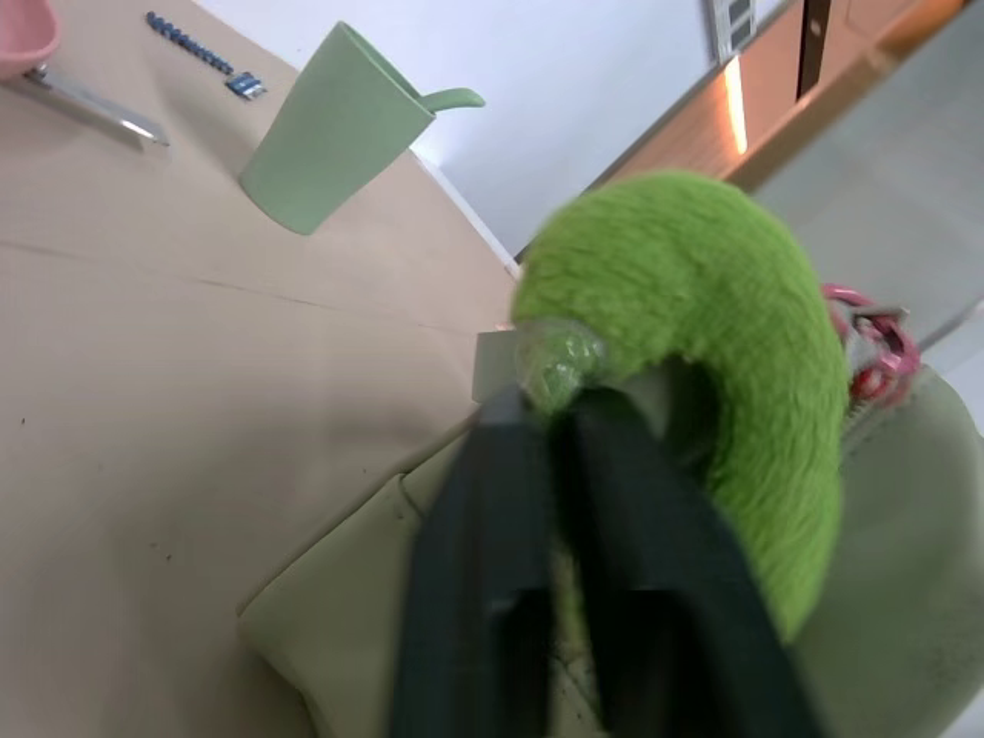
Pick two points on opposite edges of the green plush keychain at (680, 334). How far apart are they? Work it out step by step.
Real span: about 6.1 cm
Edges: (554, 216), (838, 482)
Span in the image = sqrt((838 - 554)^2 + (482 - 216)^2) = 389 px
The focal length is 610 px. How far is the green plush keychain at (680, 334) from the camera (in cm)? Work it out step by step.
Distance = focal length * real span / span in the image = 610 * 6.1 / 389 = 9.6 cm
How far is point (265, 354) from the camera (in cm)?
26.3
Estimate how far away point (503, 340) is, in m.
0.106
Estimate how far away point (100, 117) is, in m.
0.288
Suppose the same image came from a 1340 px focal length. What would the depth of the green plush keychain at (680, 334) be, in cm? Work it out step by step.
Distance = focal length * real span / span in the image = 1340 * 6.1 / 389 = 21.0 cm
